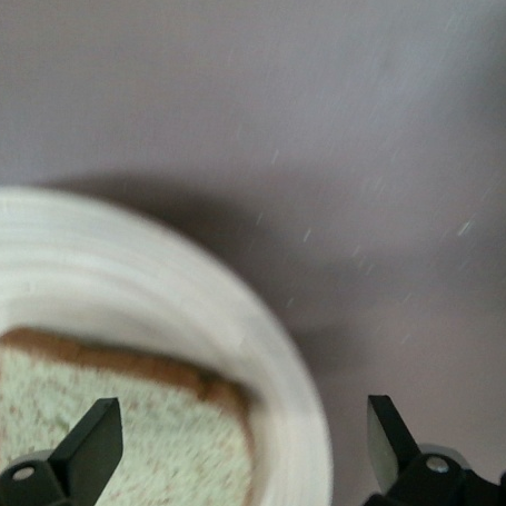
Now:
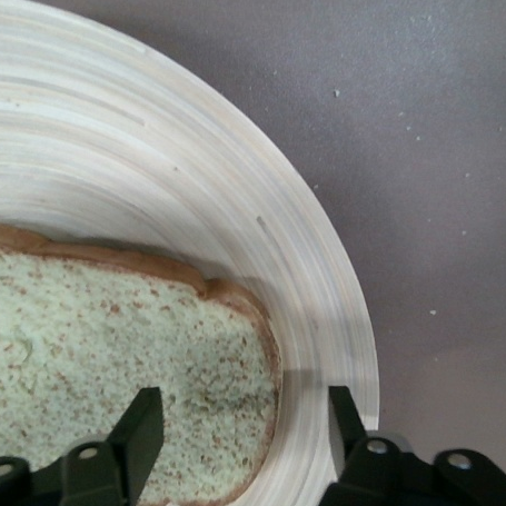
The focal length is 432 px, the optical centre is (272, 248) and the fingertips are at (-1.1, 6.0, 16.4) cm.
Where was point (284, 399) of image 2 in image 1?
[259, 473]
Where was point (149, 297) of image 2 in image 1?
[160, 398]
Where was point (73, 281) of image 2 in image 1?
[103, 384]
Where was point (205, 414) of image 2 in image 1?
[199, 483]
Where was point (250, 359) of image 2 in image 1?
[234, 445]
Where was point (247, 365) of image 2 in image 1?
[232, 450]
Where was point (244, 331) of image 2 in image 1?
[230, 425]
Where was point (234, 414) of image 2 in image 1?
[221, 484]
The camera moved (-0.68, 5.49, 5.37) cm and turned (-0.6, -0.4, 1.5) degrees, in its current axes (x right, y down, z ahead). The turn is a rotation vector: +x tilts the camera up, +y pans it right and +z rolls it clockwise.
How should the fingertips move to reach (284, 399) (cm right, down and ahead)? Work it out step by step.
Match in image 1: (259, 473)
Lens distortion: small
With the camera's turn undone = (259, 473) rotated by (0.6, 0.4, -1.5) degrees = (268, 467)
Disparity in y = 467 - 399 = 68 px
Pixels from centre = 467 - 248 = 219 px
Depth = (focal length · move down - pixels from centre · move ahead) / disparity = (432 · 5.49 - 219 · 5.37) / 68 = (2371.68 - 1176.03) / 68 = 1195.65 / 68 = 17.6 cm
Right of the camera = (x - centre x) · depth / focal length = (284 - 272) · 17.6 / 432 = 0.5 cm
Down from the camera = (y - centre y) · depth / focal length = (399 - 248) · 17.6 / 432 = 6.2 cm
From the fingertips = (right, down, depth) - fingertips = (0.5, 6.2, 17.6) - (-1.1, 6.0, 16.4) = (1.6, 0.2, 1.2) cm
If I closed now, would that point be between the fingertips? maybe
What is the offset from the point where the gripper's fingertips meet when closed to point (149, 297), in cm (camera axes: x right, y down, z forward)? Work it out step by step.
Match in image 1: (160, 398)
Lens distortion: small
With the camera's turn undone = (160, 398) rotated by (0.6, 0.4, -1.5) degrees = (167, 396)
Disparity in y = 396 - 297 = 99 px
Pixels from centre = 396 - 248 = 148 px
Depth = (focal length · move down - pixels from centre · move ahead) / disparity = (432 · 5.49 - 148 · 5.37) / 99 = (2371.68 - 794.76) / 99 = 1576.92 / 99 = 15.9 cm
Right of the camera = (x - centre x) · depth / focal length = (149 - 272) · 15.9 / 432 = -4.5 cm
Down from the camera = (y - centre y) · depth / focal length = (297 - 248) · 15.9 / 432 = 1.8 cm
From the fingertips = (right, down, depth) - fingertips = (-4.5, 1.8, 15.9) - (-1.1, 6.0, 16.4) = (-3.4, -4.2, -0.5) cm
If I closed now, would that point be between the fingertips? no
